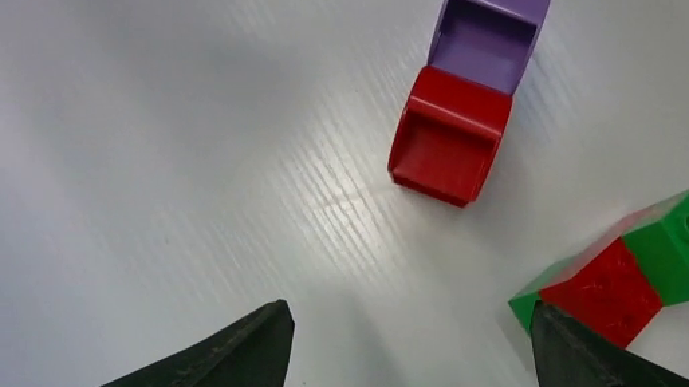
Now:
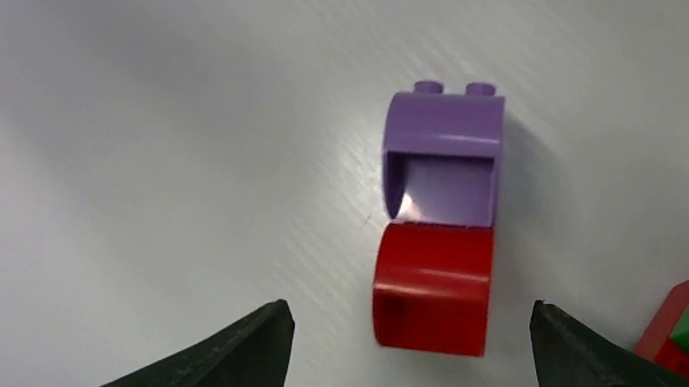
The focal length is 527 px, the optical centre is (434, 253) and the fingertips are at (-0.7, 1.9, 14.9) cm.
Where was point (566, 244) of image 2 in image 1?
[545, 163]
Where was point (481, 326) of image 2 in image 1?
[483, 173]
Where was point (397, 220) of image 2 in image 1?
[434, 65]
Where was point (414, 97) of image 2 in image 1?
out of view
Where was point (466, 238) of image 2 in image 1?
[489, 96]
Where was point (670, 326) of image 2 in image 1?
[622, 231]
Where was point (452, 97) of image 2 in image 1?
out of view
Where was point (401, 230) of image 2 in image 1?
[436, 73]
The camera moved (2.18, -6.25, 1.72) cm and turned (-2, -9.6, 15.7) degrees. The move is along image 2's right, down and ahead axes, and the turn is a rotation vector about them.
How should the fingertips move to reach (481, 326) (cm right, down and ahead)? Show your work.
In image 1: (483, 173)
Lens distortion: small
Without the rotation = (483, 173) rotated by (2, 9.6, -15.7) degrees = (547, 129)
Shift in y = 129 - 326 = -197 px
Pixels from centre = 129 - 253 = -124 px
Depth = (focal length · move down - pixels from centre · move ahead) / shift = (527 · (-6.25) - (-124) · 1.72) / (-197) = (-3293.75 - (-213.28)) / (-197) = -3080.47 / (-197) = 15.6 cm
Right of the camera = (x - centre x) · depth / focal length = (481 - 434) · 15.6 / 527 = 1.4 cm
Down from the camera = (y - centre y) · depth / focal length = (326 - 253) · 15.6 / 527 = 2.2 cm
Offset = (right, down, depth) - fingertips = (1.4, 2.2, 15.6) - (-0.7, 1.9, 14.9) = (2.1, 0.3, 0.7) cm
If I closed now, would that point be between the fingertips? maybe
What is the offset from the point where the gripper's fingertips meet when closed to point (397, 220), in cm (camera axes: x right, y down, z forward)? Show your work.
In image 1: (434, 65)
Lens distortion: small
Without the rotation = (434, 65) rotated by (2, 9.6, -15.7) degrees = (468, 38)
Shift in y = 38 - 220 = -182 px
Pixels from centre = 38 - 253 = -215 px
Depth = (focal length · move down - pixels from centre · move ahead) / shift = (527 · (-6.25) - (-215) · 1.72) / (-182) = (-3293.75 - (-369.8)) / (-182) = -2923.95 / (-182) = 16.1 cm
Right of the camera = (x - centre x) · depth / focal length = (397 - 434) · 16.1 / 527 = -1.1 cm
Down from the camera = (y - centre y) · depth / focal length = (220 - 253) · 16.1 / 527 = -1.0 cm
Offset = (right, down, depth) - fingertips = (-1.1, -1.0, 16.1) - (-0.7, 1.9, 14.9) = (-0.4, -2.9, 1.2) cm
If I closed now, would that point be between the fingertips? no
